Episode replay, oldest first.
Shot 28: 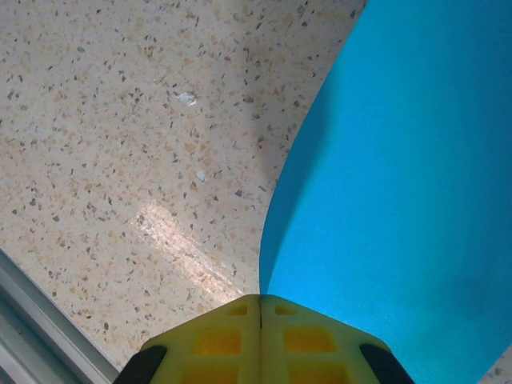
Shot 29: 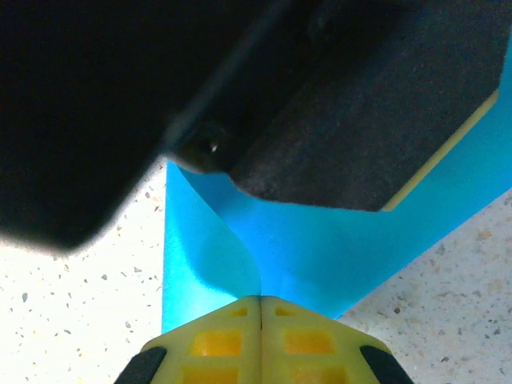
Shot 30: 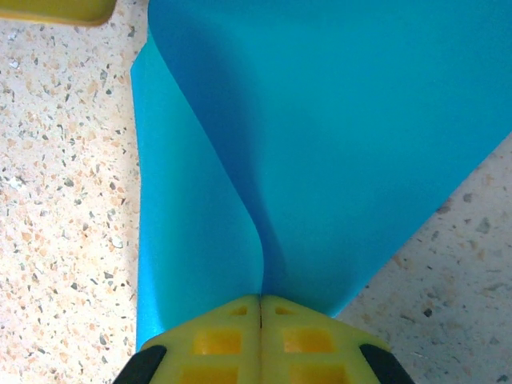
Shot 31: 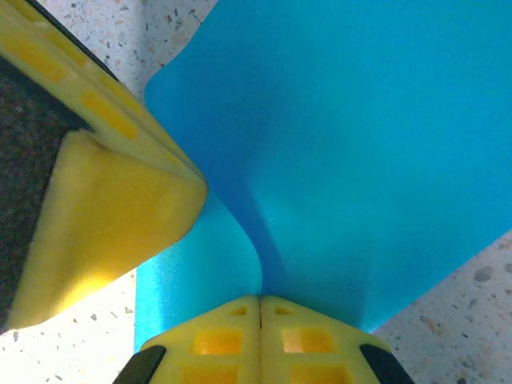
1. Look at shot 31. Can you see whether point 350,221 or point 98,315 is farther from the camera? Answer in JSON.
{"estimate": "point 98,315"}
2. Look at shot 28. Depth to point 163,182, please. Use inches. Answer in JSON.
{"estimate_in": 5.5}
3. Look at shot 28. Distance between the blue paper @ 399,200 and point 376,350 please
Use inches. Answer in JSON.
{"estimate_in": 2.3}
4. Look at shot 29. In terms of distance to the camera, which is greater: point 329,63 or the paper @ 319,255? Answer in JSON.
{"estimate": "paper @ 319,255"}
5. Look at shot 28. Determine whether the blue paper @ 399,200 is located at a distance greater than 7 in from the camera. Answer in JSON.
{"estimate": false}
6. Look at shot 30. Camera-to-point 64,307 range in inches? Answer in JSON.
{"estimate_in": 4.8}
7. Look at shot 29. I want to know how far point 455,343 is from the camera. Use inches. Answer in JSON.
{"estimate_in": 4.1}
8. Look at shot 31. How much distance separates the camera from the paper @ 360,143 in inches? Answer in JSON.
{"estimate_in": 3.2}
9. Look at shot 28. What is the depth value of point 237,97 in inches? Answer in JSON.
{"estimate_in": 5.2}
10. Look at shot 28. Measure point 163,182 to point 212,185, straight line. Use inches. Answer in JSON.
{"estimate_in": 0.9}
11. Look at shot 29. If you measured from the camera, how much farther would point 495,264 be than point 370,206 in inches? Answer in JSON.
{"estimate_in": 1.3}
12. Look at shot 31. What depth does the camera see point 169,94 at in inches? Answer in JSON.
{"estimate_in": 3.9}
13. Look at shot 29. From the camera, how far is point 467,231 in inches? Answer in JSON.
{"estimate_in": 4.0}
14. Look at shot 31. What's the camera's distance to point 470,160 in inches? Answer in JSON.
{"estimate_in": 2.9}
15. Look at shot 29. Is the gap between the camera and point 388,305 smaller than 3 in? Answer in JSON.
{"estimate": false}
